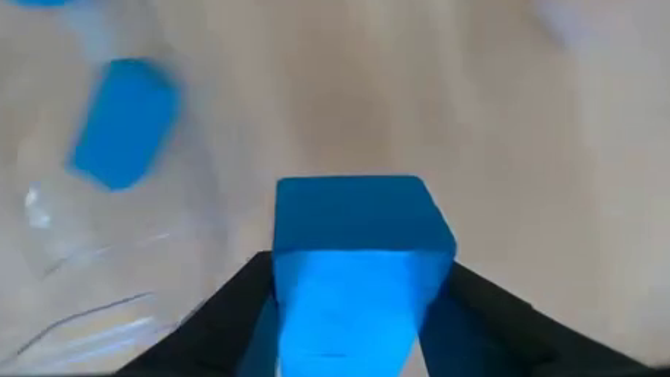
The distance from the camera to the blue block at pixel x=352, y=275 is 8 centimeters.
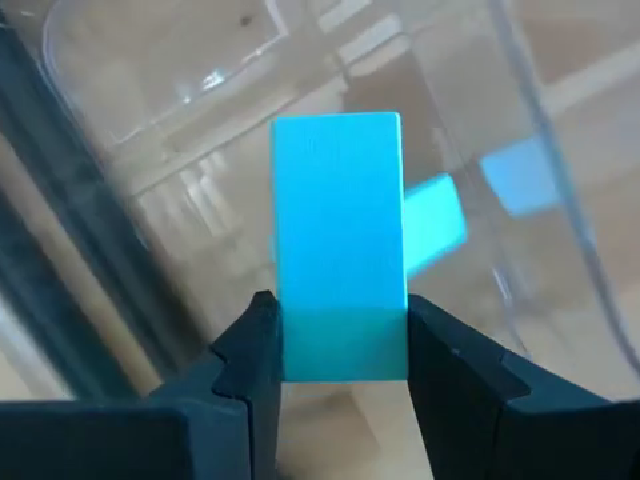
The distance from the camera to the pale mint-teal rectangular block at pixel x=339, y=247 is 9 centimeters.
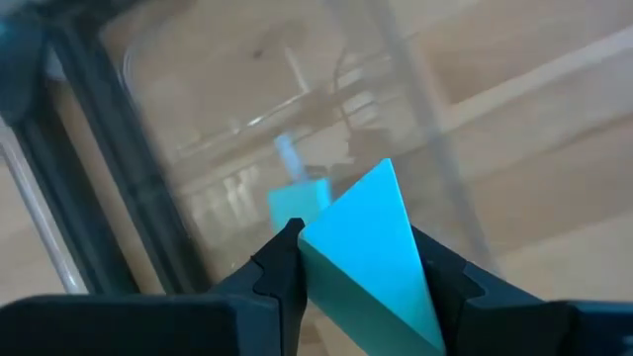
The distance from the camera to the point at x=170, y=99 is 21 centimeters.
